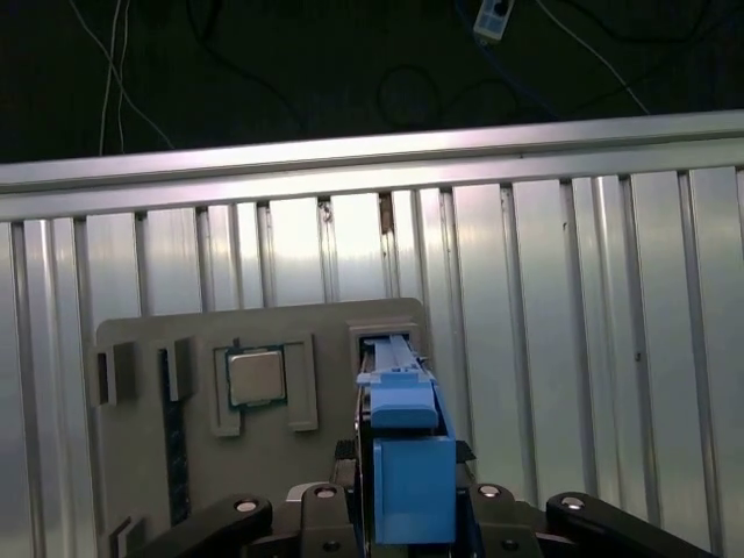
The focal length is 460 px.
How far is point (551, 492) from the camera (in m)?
0.299
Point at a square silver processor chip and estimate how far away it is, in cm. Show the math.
Position in the image: (257, 372)
Opposite edges: (229, 380), (283, 376)
Size in the image = √((283 - 229)² + (380 - 376)²) = 54 px
True size ≈ 3.3 cm
Depth = focal length × true size / size in the image = 460 × 3.3 / 54 = 28.1 cm
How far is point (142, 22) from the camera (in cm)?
113.6
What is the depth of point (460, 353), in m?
0.304
